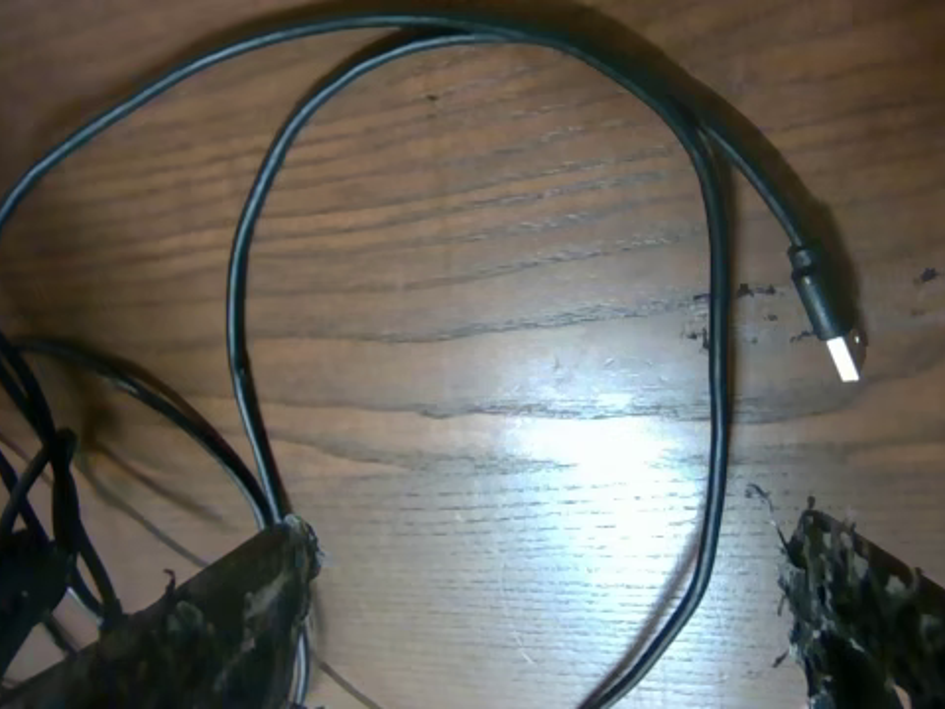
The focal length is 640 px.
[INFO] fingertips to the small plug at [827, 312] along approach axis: 7.0 centimeters
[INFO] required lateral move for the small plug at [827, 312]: Right
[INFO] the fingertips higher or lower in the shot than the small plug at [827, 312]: Lower
